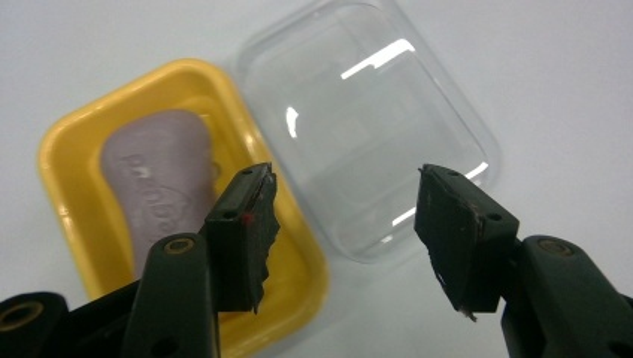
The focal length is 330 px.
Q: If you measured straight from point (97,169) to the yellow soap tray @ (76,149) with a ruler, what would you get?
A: 1.3 centimeters
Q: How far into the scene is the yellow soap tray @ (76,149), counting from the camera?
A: 15.1 centimeters
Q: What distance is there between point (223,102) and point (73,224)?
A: 8.3 centimeters
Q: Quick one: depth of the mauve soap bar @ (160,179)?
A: 13.0 centimeters
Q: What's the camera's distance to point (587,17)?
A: 17.8 centimeters
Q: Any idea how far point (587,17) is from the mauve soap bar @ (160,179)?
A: 23.6 centimeters
